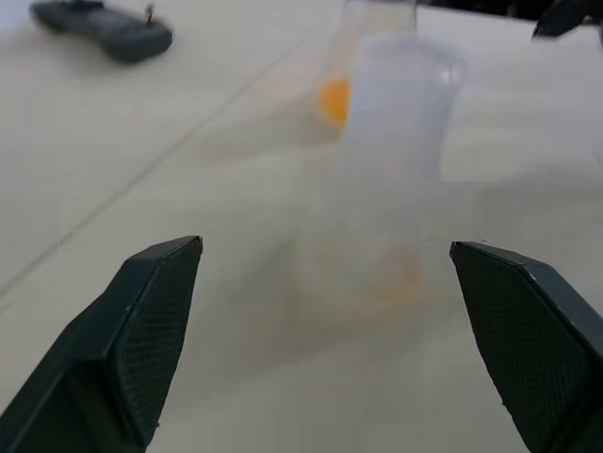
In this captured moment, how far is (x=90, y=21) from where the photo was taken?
43.8cm

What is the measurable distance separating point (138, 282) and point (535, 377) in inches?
2.92

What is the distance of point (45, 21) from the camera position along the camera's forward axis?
0.474m

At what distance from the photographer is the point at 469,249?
94 millimetres

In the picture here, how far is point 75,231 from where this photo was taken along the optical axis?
0.248 meters

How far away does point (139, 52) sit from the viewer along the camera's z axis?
43.6 centimetres

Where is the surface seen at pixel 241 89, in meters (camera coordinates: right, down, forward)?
(-0.064, -0.151, 0.401)

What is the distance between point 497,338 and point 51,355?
84mm

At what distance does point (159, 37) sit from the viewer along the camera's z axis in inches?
17.55

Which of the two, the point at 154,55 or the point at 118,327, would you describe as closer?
the point at 118,327

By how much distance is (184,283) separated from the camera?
0.087 metres

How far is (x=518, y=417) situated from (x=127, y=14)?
550 millimetres

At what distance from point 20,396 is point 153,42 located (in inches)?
18.94

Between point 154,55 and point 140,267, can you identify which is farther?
point 154,55

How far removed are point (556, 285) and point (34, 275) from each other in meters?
0.259

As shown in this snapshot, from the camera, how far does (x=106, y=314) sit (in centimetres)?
6.1

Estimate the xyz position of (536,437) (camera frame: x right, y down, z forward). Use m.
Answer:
(0.043, 0.038, 0.066)

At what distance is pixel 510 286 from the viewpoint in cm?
7.5

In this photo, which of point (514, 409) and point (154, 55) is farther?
point (154, 55)

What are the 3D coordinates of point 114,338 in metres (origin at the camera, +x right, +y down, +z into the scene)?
(-0.029, 0.017, 0.057)

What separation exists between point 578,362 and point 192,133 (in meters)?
0.331
